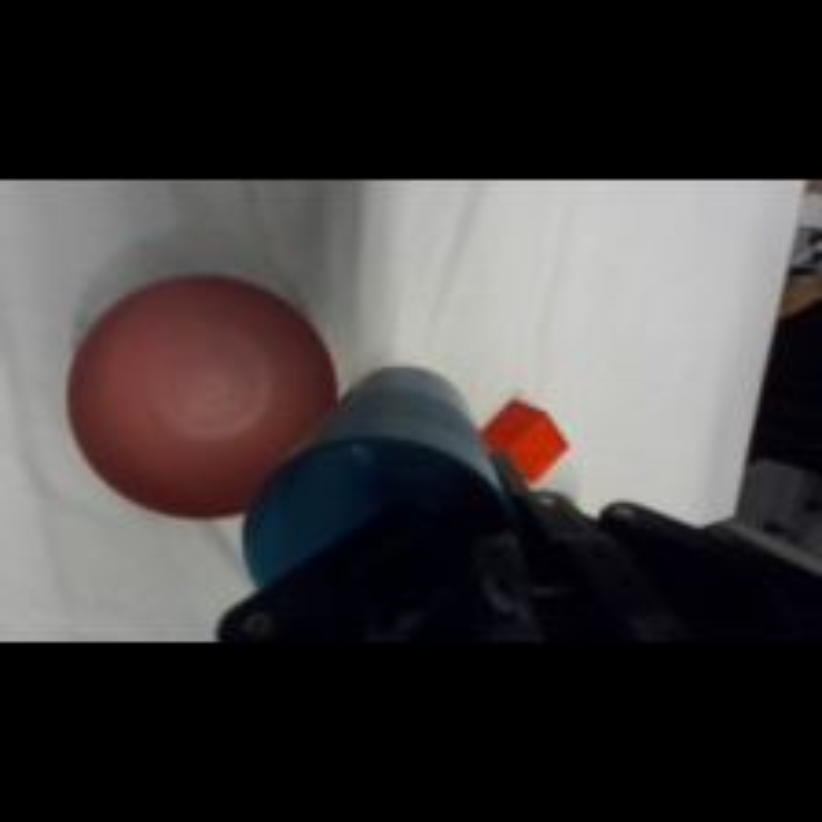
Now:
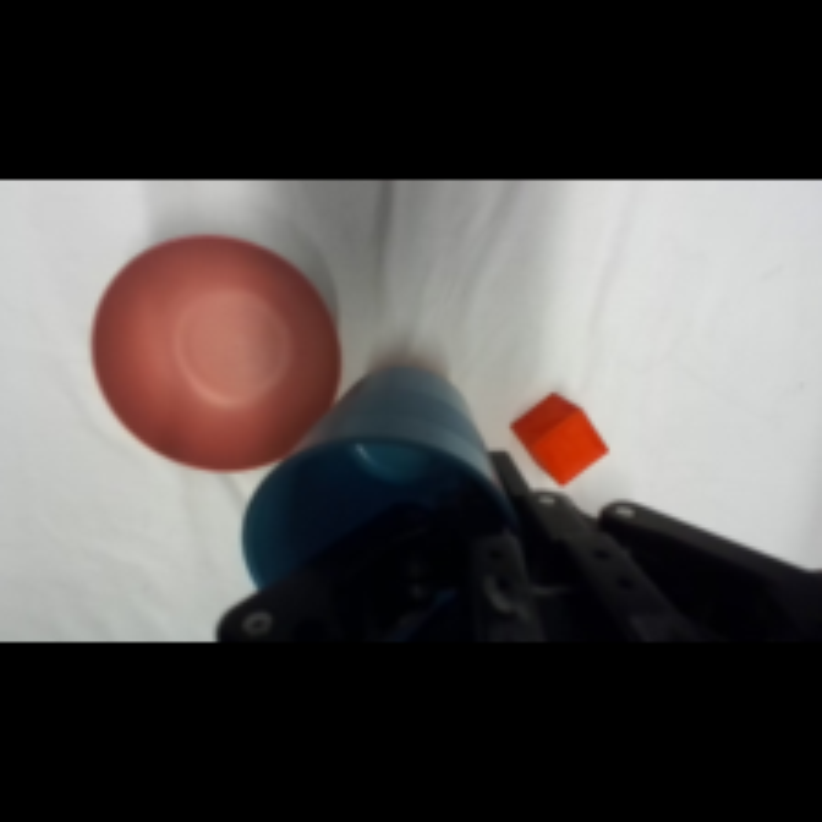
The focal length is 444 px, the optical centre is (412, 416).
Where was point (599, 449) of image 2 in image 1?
[562, 446]
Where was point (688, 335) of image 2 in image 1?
[615, 338]
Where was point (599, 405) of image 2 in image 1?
[551, 405]
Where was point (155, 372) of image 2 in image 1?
[129, 420]
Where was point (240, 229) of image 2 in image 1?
[211, 263]
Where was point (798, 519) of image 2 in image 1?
[703, 481]
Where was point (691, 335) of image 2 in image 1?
[617, 338]
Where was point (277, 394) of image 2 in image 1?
[259, 428]
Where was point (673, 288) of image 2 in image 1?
[601, 298]
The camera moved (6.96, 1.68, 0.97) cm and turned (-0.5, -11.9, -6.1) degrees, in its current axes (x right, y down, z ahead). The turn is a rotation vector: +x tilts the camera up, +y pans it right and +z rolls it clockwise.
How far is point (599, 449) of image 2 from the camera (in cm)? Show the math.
Match in image 1: (562, 446)
Lens distortion: small
Corrected for the turn = (562, 446) rotated by (0.5, 11.9, 6.1) degrees = (669, 467)
Parallax in x = 669 - 599 = 70 px
Pixels from centre = 669 - 412 = 257 px
Depth = (focal length × move right - pixels from centre × move ahead) / parallax = (444 × 6.96 - 257 × 0.97) / 70 = (3090.24 - 249.29) / 70 = 2840.95 / 70 = 40.6 cm
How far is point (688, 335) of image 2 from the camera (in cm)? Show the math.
Match in image 1: (615, 338)
Lens distortion: small
Corrected for the turn = (615, 338) rotated by (0.5, 11.9, 6.1) degrees = (749, 354)
Parallax in x = 749 - 688 = 61 px
Pixels from centre = 749 - 412 = 337 px
Depth = (focal length × move right - pixels from centre × move ahead) / parallax = (444 × 6.96 - 337 × 0.97) / 61 = (3090.24 - 326.89) / 61 = 2763.35 / 61 = 45.3 cm
